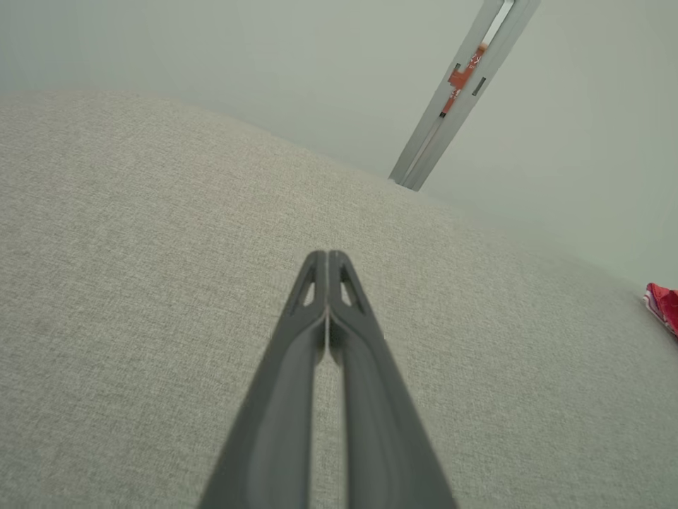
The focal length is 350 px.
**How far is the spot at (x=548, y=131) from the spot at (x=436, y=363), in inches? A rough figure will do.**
25 in

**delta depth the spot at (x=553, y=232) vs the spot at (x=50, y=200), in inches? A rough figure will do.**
24 in

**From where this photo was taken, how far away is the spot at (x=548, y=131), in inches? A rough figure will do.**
27 in

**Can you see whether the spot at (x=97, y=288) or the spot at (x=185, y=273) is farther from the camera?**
the spot at (x=185, y=273)

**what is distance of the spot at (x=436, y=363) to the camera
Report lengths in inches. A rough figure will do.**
10 in

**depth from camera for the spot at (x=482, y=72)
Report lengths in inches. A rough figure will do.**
25 in

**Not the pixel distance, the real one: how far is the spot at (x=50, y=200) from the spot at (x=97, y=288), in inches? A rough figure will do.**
3 in

